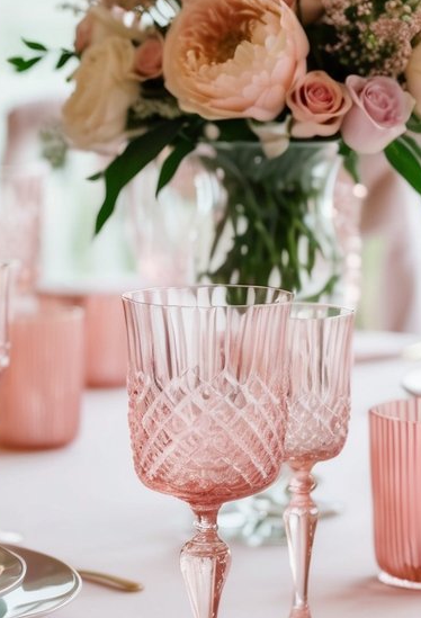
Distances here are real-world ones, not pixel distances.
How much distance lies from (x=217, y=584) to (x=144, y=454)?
0.08m

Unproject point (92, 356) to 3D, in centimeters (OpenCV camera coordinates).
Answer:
(-13, 5, 178)

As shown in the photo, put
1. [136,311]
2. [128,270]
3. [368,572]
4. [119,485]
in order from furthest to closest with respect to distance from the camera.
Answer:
[128,270] > [119,485] > [368,572] > [136,311]

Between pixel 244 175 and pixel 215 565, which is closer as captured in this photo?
pixel 215 565

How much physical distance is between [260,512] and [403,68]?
360 millimetres

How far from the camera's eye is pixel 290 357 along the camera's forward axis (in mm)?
1008

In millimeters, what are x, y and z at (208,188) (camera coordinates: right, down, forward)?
(-1, -98, 1360)

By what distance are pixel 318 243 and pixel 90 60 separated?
24cm

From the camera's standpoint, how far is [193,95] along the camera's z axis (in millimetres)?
1258

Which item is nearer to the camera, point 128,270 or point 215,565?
point 215,565

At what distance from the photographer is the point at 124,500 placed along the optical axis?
1337 mm

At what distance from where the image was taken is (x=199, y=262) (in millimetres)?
1374

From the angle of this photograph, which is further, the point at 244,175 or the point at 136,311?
the point at 244,175

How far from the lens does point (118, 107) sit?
51.9 inches

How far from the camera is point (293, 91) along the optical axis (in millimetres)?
1262

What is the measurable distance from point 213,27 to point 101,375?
23.4 inches

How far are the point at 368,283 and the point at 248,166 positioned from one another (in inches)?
87.0

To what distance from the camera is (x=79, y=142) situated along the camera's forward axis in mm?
1340

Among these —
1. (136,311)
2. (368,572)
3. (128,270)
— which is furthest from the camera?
(128,270)

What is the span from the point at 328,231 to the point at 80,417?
0.32 metres

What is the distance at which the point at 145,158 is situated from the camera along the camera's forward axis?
1318 millimetres

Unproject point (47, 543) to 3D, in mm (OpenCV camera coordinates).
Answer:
(-118, 169, 1214)

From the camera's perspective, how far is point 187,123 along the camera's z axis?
132 cm
